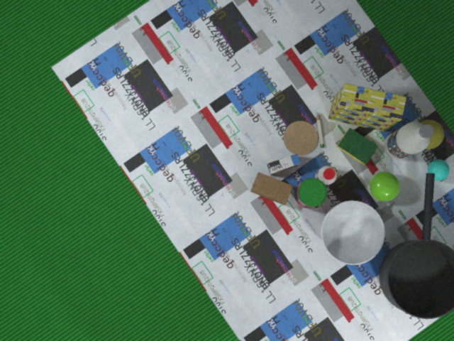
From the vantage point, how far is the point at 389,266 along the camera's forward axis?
194.7 cm

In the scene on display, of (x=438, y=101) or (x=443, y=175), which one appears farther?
(x=438, y=101)

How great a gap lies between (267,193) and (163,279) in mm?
793

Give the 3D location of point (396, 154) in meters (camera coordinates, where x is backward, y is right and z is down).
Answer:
(-2.011, 0.440, -0.042)

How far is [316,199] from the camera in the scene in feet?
6.447

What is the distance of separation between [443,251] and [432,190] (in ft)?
0.634

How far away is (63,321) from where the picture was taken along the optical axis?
2.654m

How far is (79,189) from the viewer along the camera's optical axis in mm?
2692

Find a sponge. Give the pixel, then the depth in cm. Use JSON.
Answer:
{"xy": [357, 146], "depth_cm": 206.0}

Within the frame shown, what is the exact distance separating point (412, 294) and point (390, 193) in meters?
0.280

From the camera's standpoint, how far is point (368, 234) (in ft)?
6.748

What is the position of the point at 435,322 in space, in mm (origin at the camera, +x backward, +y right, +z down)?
(-2659, 719, 524)

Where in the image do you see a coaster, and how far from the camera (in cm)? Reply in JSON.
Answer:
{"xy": [300, 138], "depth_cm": 208.5}

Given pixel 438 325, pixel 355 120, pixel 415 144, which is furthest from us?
pixel 438 325

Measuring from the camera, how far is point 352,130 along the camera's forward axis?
2064mm

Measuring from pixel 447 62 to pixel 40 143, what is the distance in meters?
1.464

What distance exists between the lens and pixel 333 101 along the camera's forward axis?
205.4 cm

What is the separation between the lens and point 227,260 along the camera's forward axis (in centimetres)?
206.0

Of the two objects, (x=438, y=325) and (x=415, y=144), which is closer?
(x=415, y=144)
